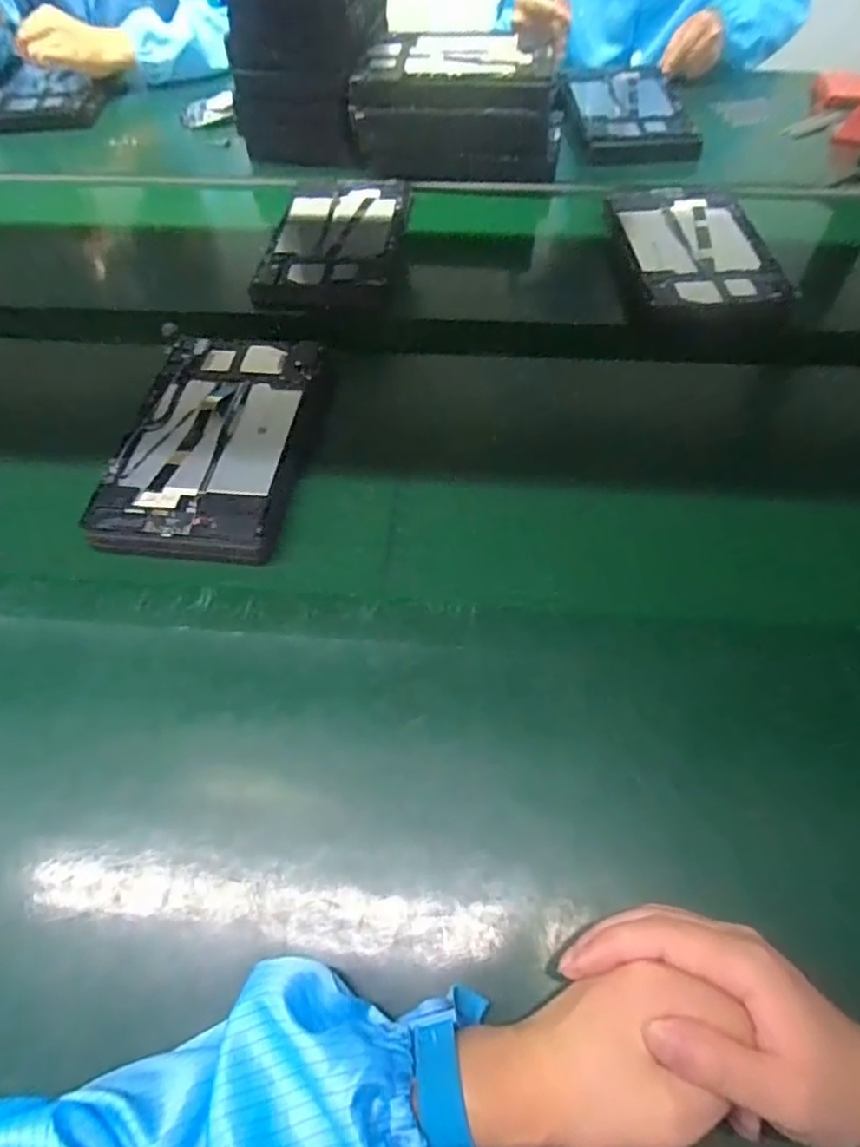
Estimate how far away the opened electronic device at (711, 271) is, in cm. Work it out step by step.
Endpoints: (620, 278), (788, 278)
Physical span: about 19.4 cm
Span in pixels = 788 - 620 = 168 px
Focal length: about 610 px
Depth = focal length * physical span / span in pixels = 610 * 19.4 / 168 = 70.4 cm
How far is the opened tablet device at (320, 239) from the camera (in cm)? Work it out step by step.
Endpoints: (256, 266), (401, 266)
Physical span: about 17.4 cm
Span in pixels = 401 - 256 = 145 px
Depth = focal length * physical span / span in pixels = 610 * 17.4 / 145 = 73.2 cm
